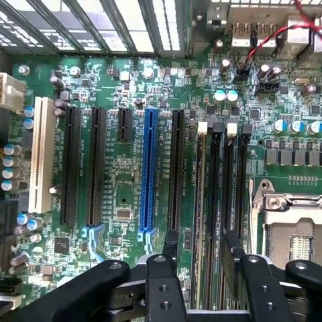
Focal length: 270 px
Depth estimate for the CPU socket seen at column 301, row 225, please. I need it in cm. I'd estimate 18.7 cm.
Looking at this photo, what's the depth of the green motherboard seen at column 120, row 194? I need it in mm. It's 207 mm away.
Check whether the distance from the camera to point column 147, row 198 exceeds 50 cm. no
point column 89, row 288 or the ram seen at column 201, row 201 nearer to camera The closer one is point column 89, row 288.
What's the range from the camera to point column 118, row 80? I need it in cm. About 21.1 cm.
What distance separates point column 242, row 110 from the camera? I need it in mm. The camera is 198 mm from point column 242, row 110.
